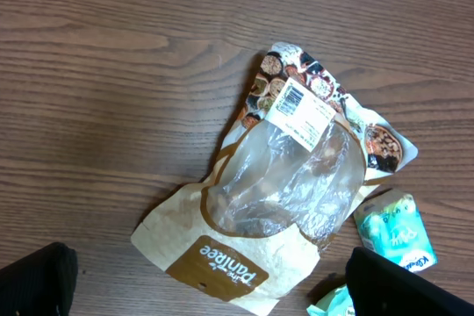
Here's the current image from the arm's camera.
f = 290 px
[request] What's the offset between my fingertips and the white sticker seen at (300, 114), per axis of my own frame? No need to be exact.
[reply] Right 70 millimeters; up 7 millimeters; forward 138 millimeters
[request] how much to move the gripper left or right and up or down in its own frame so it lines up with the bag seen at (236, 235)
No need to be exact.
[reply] Right 22 millimeters; down 79 millimeters
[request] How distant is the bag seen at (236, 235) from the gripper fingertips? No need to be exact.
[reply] 131 millimeters
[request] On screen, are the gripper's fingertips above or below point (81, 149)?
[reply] Below
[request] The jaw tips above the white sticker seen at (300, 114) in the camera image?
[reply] No
